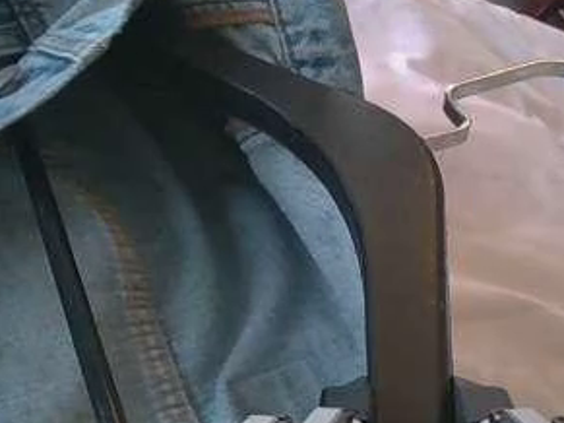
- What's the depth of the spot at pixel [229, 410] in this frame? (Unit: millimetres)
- 282 mm.
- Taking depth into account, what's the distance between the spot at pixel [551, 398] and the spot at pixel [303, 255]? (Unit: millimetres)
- 186 mm.
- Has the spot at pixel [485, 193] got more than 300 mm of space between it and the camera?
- Yes.
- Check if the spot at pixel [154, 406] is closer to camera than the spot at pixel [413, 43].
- Yes.
